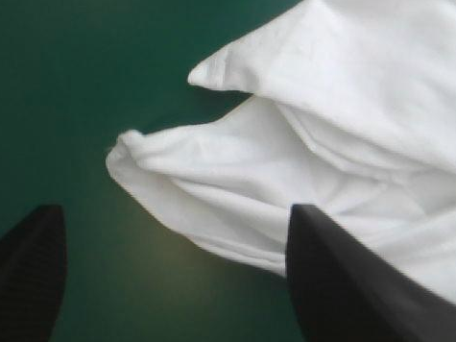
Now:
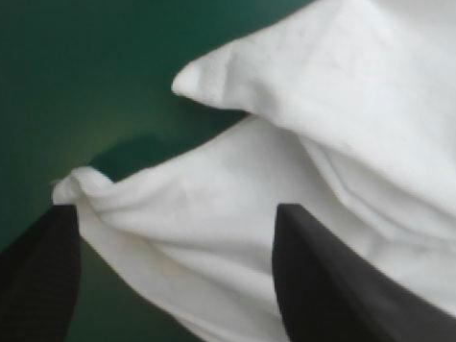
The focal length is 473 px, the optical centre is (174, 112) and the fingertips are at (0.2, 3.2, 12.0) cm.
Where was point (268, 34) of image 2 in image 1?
[253, 35]
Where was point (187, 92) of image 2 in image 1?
[198, 82]
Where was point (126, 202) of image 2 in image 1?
[154, 150]
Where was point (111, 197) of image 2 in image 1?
[144, 146]
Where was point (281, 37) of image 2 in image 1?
[262, 37]
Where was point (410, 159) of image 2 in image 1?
[353, 111]
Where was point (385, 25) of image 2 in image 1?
[336, 22]
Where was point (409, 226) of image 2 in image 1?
[358, 160]
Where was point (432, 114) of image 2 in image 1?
[370, 80]
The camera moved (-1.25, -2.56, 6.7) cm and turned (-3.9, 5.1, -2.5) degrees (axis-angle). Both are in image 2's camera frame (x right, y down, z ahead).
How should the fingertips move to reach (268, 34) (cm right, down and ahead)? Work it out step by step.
Match in image 1: (253, 35)
Lens distortion: small
With the camera's turn undone = (253, 35) rotated by (3.9, -5.1, 2.5) degrees = (215, 5)
Parallax in x = 215 - 268 = -53 px
Pixels from centre = 215 - 174 = 41 px
Depth = (focal length * move right - pixels from centre * move ahead) / parallax = (473 * (-1.25) - 41 * 6.7) / (-53) = (-591.25 - 274.7) / (-53) = -865.95 / (-53) = 16.3 cm
Right of the camera = (x - centre x) * depth / focal length = (268 - 174) * 16.3 / 473 = 3.2 cm
Down from the camera = (y - centre y) * depth / focal length = (34 - 112) * 16.3 / 473 = -2.7 cm
Offset = (right, down, depth) - fingertips = (3.2, -2.7, 16.3) - (0.2, 3.2, 12.0) = (3.0, -5.9, 4.3) cm
Would the fingertips close on that exact spot? no
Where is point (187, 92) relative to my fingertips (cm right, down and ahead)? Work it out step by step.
Match in image 1: (198, 82)
Lens distortion: small
With the camera's turn undone = (198, 82) rotated by (3.9, -5.1, 2.5) degrees = (158, 50)
Parallax in y = 50 - 92 = -42 px
Pixels from centre = 50 - 112 = -62 px
Depth = (focal length * move down - pixels from centre * move ahead) / parallax = (473 * (-2.56) - (-62) * 6.7) / (-42) = (-1210.88 - (-415.4)) / (-42) = -795.48 / (-42) = 18.9 cm
Right of the camera = (x - centre x) * depth / focal length = (187 - 174) * 18.9 / 473 = 0.5 cm
Down from the camera = (y - centre y) * depth / focal length = (92 - 112) * 18.9 / 473 = -0.8 cm
Offset = (right, down, depth) - fingertips = (0.5, -0.8, 18.9) - (0.2, 3.2, 12.0) = (0.3, -4.0, 6.9) cm
Would the fingertips close on that exact spot? no
